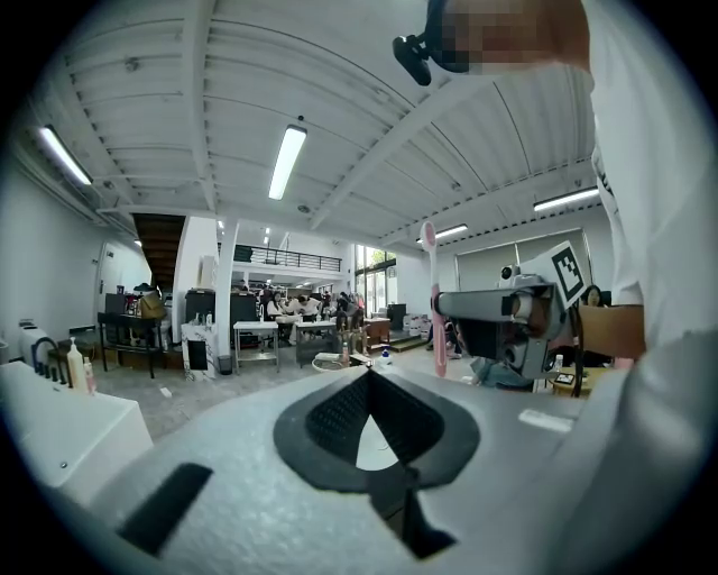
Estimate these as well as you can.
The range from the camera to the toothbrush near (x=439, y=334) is 0.2 metres.
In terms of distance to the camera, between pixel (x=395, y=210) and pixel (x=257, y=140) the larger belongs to pixel (x=395, y=210).
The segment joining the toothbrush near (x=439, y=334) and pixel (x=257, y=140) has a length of 2.4 metres.
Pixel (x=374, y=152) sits 1.6 metres from the camera.
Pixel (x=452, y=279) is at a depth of 4.7 metres.
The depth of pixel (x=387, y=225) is 3.8 metres.
